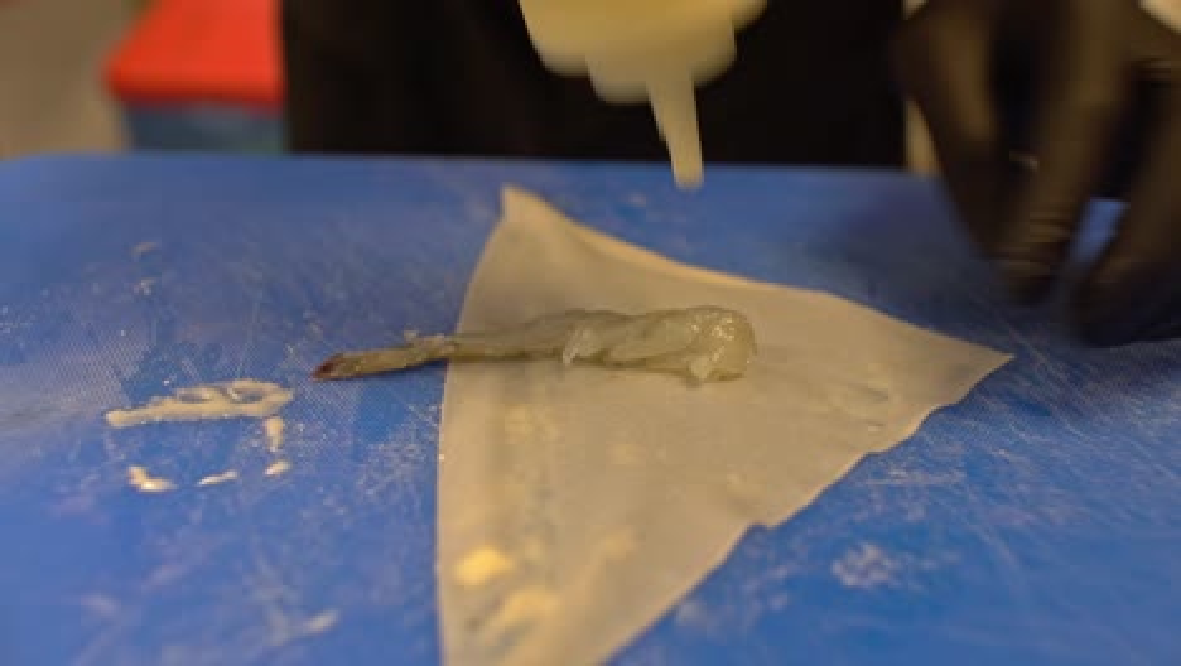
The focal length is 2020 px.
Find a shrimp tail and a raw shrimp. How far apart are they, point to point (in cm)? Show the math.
Shrimp tail: pixel (384, 359), depth ≈ 52.8 cm
Raw shrimp: pixel (586, 341), depth ≈ 53.0 cm
Offset across the image ≈ 5.3 cm
Depth offset = 53.0 - 52.8 = 0.2 cm
Distance = √(offset across the image² + depth offset²) = √(5.3² + 0.2²) = 5.3 cm
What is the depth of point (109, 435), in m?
0.503
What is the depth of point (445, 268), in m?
0.592
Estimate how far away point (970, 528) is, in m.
0.477
